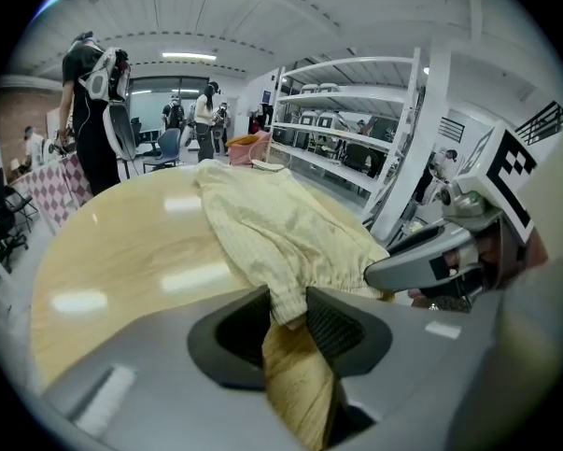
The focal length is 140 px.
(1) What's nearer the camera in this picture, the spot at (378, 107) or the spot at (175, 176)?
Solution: the spot at (175, 176)
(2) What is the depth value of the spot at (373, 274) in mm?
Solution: 104 mm
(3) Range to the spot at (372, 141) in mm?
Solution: 1013 mm
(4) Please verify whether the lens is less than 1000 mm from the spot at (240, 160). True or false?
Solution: false
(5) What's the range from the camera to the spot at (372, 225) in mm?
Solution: 1643 mm
